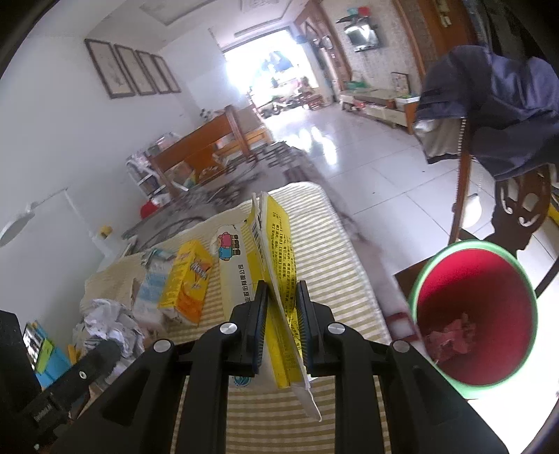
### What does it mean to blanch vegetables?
Boil briefly, then chill in ice water.

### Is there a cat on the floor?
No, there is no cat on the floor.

### depth from camera for point (186, 360)
Tell me briefly.
Roughly 63 mm from the viewpoint.

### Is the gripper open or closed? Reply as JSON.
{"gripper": "closed"}

### Given the flattened yellow carton at (276, 279) and point (206, 107), return the one closer to the camera. Answer in a sentence.
I'd say the flattened yellow carton at (276, 279).

### What's the distance from my viewpoint to point (188, 246)? Answer in a sentence.
It's roughly 333 mm from the lens.

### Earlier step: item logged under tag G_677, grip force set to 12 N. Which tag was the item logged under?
G_677

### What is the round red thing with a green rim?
It looks like a plastic tub or basin with a bit of pink cloth inside.

